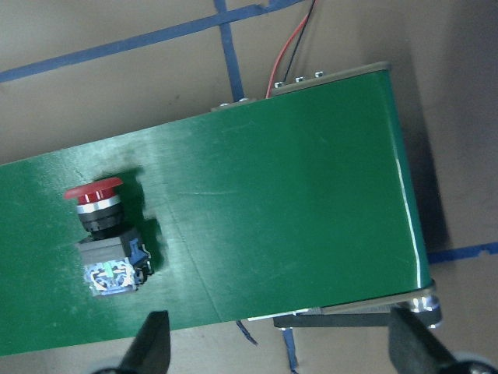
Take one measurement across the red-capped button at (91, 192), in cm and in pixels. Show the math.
Physical span ≈ 3.6 cm
Endpoints: (71, 198), (122, 184)
Span in the image = √((122 - 71)² + (198 - 184)²) = 53 px
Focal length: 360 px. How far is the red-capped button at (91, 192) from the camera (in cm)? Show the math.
Distance from the camera = focal length × physical span / span in the image = 360 × 3.6 / 53 = 24.5 cm
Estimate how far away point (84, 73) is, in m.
0.336
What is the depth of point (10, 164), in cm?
27.6
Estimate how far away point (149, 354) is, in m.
0.117
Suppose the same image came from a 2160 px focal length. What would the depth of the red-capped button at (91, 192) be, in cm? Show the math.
Distance from the camera = focal length × physical span / span in the image = 2160 × 3.6 / 53 = 146.7 cm
